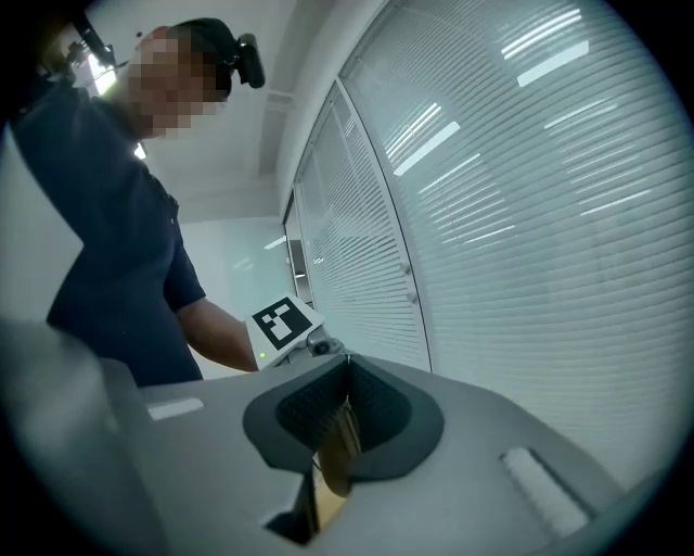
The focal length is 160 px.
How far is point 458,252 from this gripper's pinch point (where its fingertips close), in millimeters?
447

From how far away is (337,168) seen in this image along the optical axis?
0.870 m

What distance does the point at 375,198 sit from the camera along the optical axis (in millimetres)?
648

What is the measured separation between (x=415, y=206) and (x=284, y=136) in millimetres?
2408

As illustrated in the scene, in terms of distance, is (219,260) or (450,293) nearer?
(450,293)

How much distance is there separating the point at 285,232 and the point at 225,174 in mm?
1607

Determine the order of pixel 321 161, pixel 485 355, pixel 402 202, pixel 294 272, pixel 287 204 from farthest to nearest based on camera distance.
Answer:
pixel 294 272 > pixel 287 204 > pixel 321 161 > pixel 402 202 > pixel 485 355

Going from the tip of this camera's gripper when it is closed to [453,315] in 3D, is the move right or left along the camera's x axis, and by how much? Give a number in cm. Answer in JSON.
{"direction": "right", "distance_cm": 32.2}

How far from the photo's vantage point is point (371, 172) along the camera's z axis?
639 millimetres

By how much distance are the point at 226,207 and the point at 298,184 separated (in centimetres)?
155.6

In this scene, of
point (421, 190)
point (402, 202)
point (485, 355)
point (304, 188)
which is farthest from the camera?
point (304, 188)

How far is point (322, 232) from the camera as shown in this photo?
1176 mm

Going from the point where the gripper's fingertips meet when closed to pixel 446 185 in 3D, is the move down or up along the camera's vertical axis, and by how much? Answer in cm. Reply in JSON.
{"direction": "up", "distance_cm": 31.4}

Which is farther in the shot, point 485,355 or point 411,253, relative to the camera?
point 411,253

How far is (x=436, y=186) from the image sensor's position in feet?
1.370

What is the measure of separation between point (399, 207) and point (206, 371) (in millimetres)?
3008

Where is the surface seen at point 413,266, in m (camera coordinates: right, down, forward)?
(0.224, -0.035, 0.540)

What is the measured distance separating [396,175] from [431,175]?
0.477 feet

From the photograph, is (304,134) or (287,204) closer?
(304,134)

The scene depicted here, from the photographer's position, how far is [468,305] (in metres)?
0.393

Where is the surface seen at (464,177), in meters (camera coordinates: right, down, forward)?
(0.309, -0.263, 0.343)

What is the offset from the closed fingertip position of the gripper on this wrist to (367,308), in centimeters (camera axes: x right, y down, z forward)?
(10.2, 11.0, 71.3)

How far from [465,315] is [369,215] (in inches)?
21.31

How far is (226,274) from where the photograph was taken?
6.647 feet

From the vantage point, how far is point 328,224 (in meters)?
1.087

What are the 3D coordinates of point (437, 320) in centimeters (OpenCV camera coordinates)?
(28.9, 14.3, 48.5)

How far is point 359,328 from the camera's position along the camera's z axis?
2.997 feet
